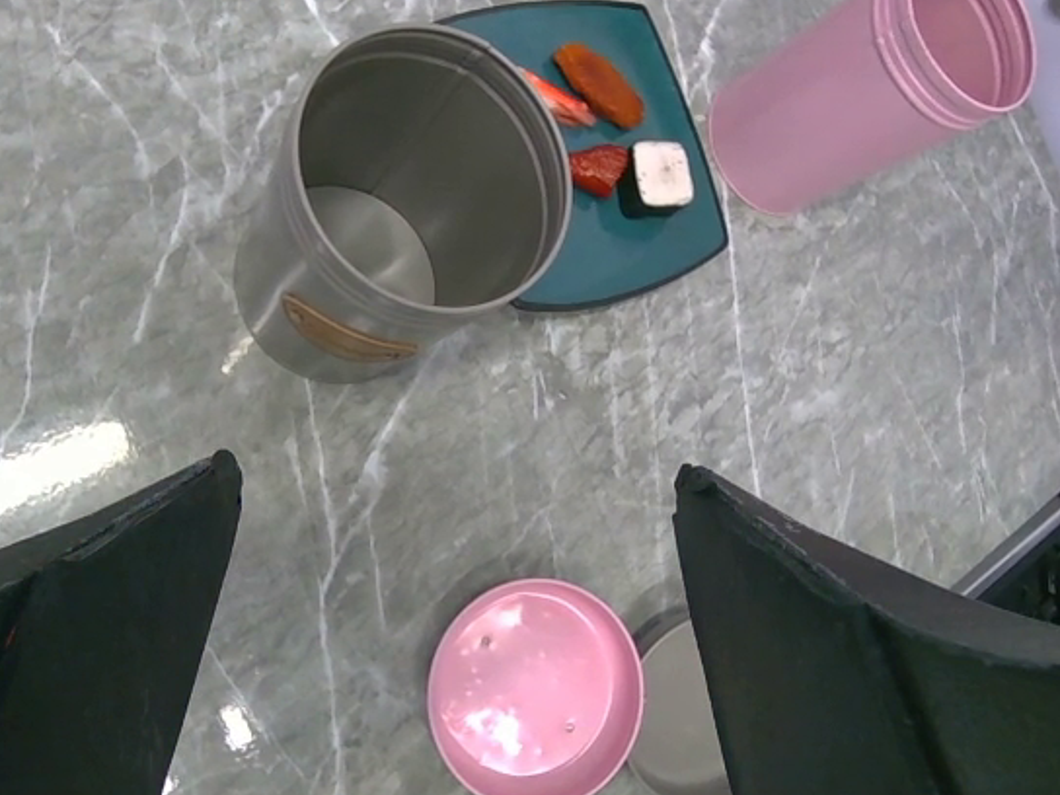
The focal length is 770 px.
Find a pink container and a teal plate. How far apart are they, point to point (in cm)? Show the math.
Pink container: at (926, 53), depth ≈ 38.6 cm
Teal plate: at (614, 258), depth ≈ 45.9 cm
Offset in the image plane ≈ 17.5 cm
Depth offset = 45.9 - 38.6 = 7.3 cm
Distance = √(offset in the image plane² + depth offset²) = √(17.5² + 7.3²) = 19.0 cm
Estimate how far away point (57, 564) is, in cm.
9.1
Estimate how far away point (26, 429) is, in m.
0.34
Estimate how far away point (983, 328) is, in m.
0.62
